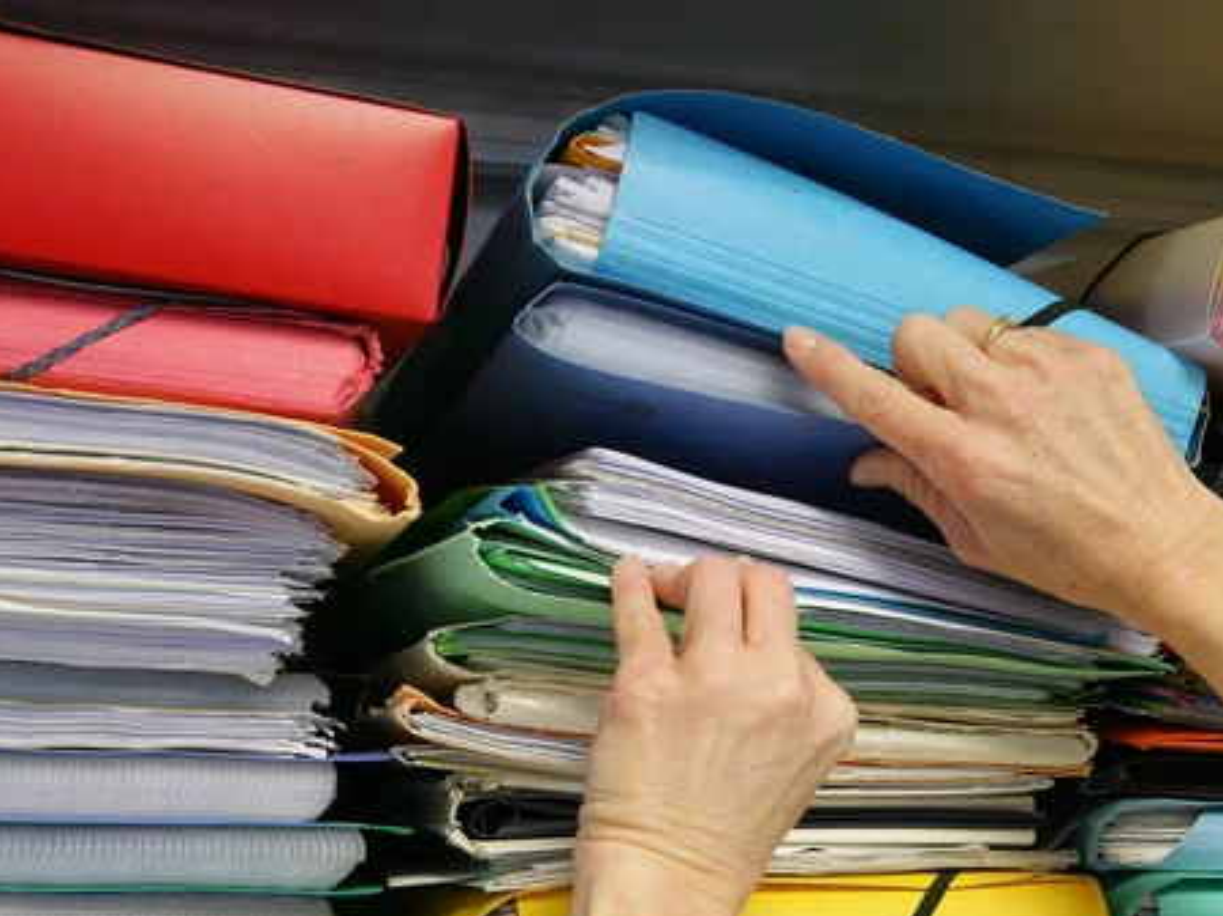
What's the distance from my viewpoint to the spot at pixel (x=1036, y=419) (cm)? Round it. 85 cm
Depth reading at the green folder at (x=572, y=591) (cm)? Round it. 83 cm
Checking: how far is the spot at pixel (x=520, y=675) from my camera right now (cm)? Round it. 85 cm
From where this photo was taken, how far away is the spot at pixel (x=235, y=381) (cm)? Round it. 81 cm
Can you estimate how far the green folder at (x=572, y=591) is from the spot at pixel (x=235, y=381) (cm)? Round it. 15 cm
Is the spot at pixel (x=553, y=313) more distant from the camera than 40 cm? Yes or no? yes
